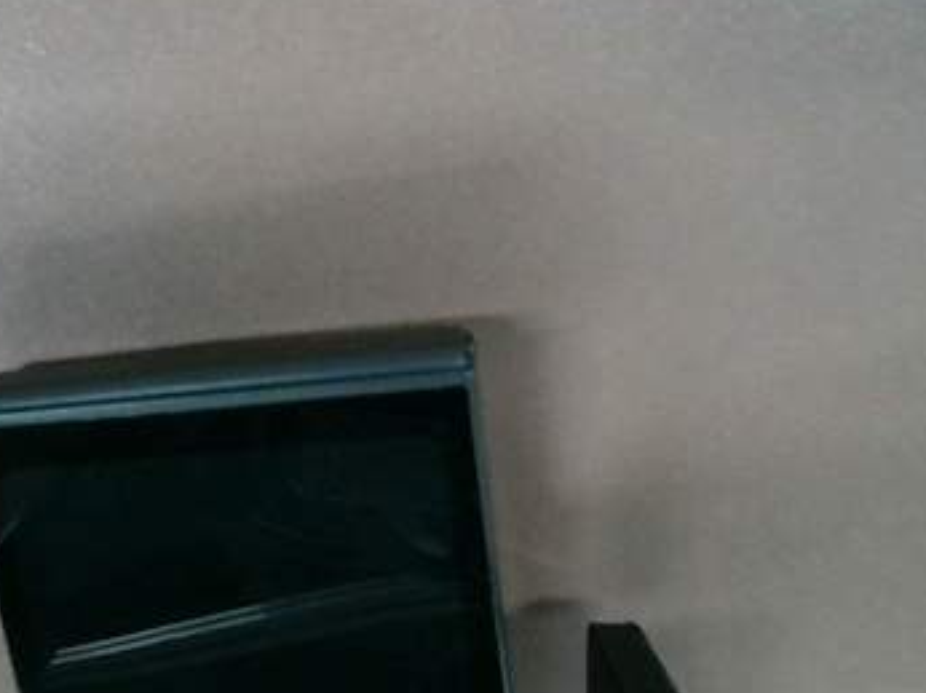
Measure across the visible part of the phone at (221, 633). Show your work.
Physical size ≈ 6.6 cm
Edge pixels: (13, 656), (499, 603)
Size in the image = √((499 − 13)² + (656 − 603)²) = 489 px
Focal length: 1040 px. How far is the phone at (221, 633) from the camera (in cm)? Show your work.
Depth = focal length × physical size ÷ size in the image = 1040 × 6.6 ÷ 489 = 14.0 cm
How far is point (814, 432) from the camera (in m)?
0.142
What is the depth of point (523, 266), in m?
0.142
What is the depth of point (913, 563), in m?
0.144
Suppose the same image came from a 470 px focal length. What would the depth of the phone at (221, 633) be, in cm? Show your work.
Depth = focal length × physical size ÷ size in the image = 470 × 6.6 ÷ 489 = 6.3 cm
